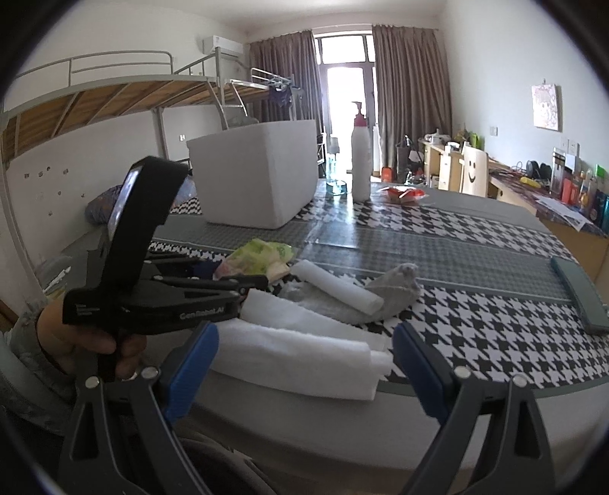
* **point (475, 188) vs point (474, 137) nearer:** Point (475, 188).
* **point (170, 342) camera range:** 0.172 m.
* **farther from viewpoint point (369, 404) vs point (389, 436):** Point (369, 404).
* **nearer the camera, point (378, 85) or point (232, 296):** Point (232, 296).
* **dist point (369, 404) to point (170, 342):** 0.168 m.
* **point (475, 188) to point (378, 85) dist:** 2.953 m.
